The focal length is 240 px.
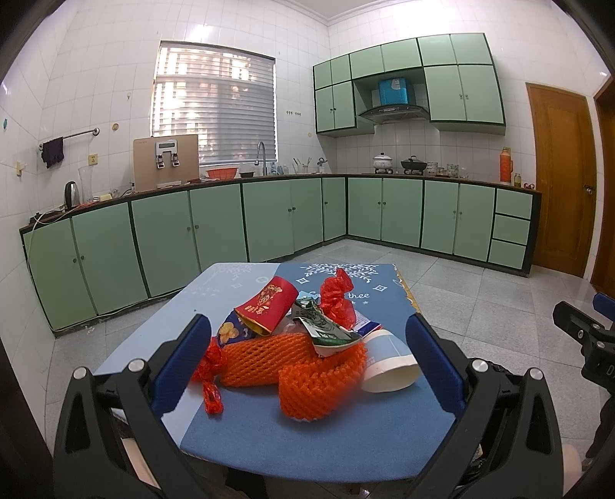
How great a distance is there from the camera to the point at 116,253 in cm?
115.5

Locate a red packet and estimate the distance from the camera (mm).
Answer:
(269,307), 310 mm

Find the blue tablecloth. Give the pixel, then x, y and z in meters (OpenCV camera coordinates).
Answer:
(308,434), at (-0.002, 0.198, 0.200)

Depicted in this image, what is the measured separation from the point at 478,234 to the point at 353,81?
88.68 inches

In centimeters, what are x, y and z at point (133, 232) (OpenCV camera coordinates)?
(-115.2, -12.7, 122.6)

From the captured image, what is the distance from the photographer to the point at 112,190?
43.68 inches

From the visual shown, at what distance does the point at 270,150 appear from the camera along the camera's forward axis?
2494 millimetres

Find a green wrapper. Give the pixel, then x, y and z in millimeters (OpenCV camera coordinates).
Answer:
[327, 332], at (20, 92, 258)

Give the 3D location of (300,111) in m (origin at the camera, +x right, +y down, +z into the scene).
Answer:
(-0.115, -1.807, 2.668)

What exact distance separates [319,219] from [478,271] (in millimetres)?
1678

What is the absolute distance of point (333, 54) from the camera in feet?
9.083

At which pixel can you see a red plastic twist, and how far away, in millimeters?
[338,299], 363 millimeters

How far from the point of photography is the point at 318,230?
2.493 meters

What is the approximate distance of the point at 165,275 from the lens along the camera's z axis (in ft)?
4.747

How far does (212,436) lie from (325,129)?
3208 mm

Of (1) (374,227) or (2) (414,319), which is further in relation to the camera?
(1) (374,227)

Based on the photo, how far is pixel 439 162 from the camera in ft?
7.554

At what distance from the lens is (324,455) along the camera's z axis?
17.3 cm

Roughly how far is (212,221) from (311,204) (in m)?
1.052

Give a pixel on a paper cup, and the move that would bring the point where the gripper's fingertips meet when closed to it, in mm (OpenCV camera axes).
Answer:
(388,365), offset (92, 96, 110)

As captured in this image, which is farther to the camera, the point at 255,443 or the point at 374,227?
the point at 374,227

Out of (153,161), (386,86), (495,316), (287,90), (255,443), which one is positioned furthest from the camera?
(287,90)
